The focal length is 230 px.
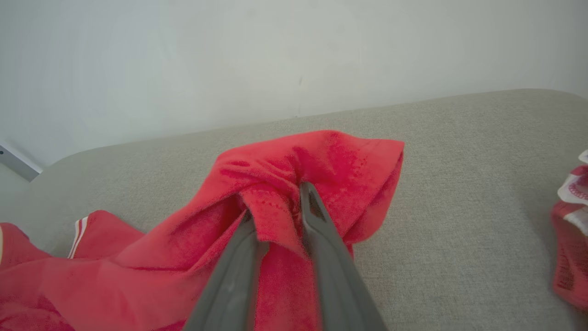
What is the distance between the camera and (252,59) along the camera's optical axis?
451 mm

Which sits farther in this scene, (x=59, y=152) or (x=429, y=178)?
(x=59, y=152)

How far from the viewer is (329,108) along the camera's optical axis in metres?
0.510

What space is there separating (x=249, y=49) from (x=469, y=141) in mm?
393

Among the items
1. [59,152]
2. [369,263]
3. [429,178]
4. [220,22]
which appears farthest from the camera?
[59,152]

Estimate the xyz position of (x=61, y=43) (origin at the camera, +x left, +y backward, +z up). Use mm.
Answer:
(512, -466, 265)

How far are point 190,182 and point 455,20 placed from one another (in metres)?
0.489

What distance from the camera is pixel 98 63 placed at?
48.9cm

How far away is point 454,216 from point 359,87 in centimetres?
34.2

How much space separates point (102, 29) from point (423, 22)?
2.009 ft

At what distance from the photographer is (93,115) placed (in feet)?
1.979

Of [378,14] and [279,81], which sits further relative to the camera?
[279,81]

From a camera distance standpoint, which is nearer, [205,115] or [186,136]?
[186,136]

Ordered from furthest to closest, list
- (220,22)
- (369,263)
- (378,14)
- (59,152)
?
(59,152), (220,22), (378,14), (369,263)

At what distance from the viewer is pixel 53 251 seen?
26.7 centimetres

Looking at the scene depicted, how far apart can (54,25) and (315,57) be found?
0.552m

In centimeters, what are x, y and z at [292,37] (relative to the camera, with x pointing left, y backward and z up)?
(0.1, -41.3, 23.3)

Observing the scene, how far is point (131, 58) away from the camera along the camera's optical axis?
18.69 inches

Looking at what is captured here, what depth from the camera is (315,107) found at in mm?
513

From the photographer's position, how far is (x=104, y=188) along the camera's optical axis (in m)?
0.337

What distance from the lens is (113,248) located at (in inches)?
8.96

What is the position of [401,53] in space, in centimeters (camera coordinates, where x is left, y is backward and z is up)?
(-20.0, -40.9, 20.4)

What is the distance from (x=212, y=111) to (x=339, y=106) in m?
0.307
